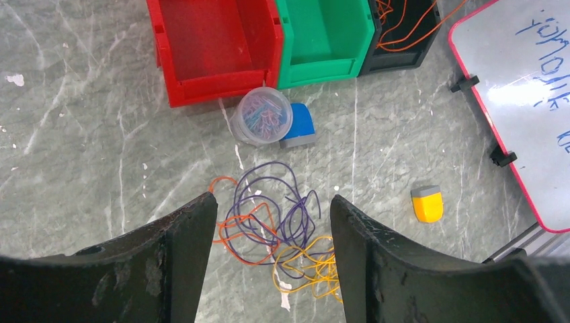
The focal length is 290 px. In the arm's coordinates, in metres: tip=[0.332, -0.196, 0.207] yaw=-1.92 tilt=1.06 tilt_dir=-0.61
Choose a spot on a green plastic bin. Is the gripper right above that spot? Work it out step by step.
Green plastic bin: at (329, 28)
Where the gripper would land: (207, 196)
Offset right in the image ≈ 0.152 m
Offset up in the image ≈ 0.230 m
Image right, in the arm's axes = (cos(yaw), sin(yaw)) = (cos(-1.92), sin(-1.92)) = (-0.342, -0.940)
Image up, in the arm's axes = (-sin(yaw), cos(yaw)) = (0.940, -0.342)
Move = offset right · image right + offset up · image up = 0.152 · (-0.342, -0.940) + 0.230 · (0.940, -0.342) = (0.164, -0.222) m
Target = tip + move = (0.332, -0.196) + (0.164, -0.222) = (0.496, -0.418) m
Distance to move = √(0.164² + (-0.222)²) = 0.276 m
Lined up (within 0.02 m)? 0.276 ≥ 0.02, so no
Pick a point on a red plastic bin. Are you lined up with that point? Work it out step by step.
Red plastic bin: at (218, 36)
Where the gripper would land: (207, 196)
Offset right in the image ≈ 0.005 m
Offset up in the image ≈ 0.189 m
Image right, in the arm's axes = (cos(yaw), sin(yaw)) = (cos(-1.92), sin(-1.92)) = (-0.342, -0.940)
Image up, in the arm's axes = (-sin(yaw), cos(yaw)) = (0.940, -0.342)
Move = offset right · image right + offset up · image up = 0.005 · (-0.342, -0.940) + 0.189 · (0.940, -0.342) = (0.176, -0.069) m
Target = tip + move = (0.332, -0.196) + (0.176, -0.069) = (0.508, -0.265) m
Distance to move = √(0.176² + (-0.069)²) = 0.189 m
Lined up (within 0.02 m)? 0.189 ≥ 0.02, so no
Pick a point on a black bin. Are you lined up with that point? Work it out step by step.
Black bin: at (382, 60)
Where the gripper would land: (207, 196)
Offset right in the image ≈ 0.215 m
Offset up in the image ≈ 0.184 m
Image right, in the arm's axes = (cos(yaw), sin(yaw)) = (cos(-1.92), sin(-1.92)) = (-0.342, -0.940)
Image up, in the arm's axes = (-sin(yaw), cos(yaw)) = (0.940, -0.342)
Move = offset right · image right + offset up · image up = 0.215 · (-0.342, -0.940) + 0.184 · (0.940, -0.342) = (0.099, -0.265) m
Target = tip + move = (0.332, -0.196) + (0.099, -0.265) = (0.431, -0.461) m
Distance to move = √(0.099² + (-0.265)²) = 0.283 m
Lined up (within 0.02 m)? 0.283 ≥ 0.02, so no
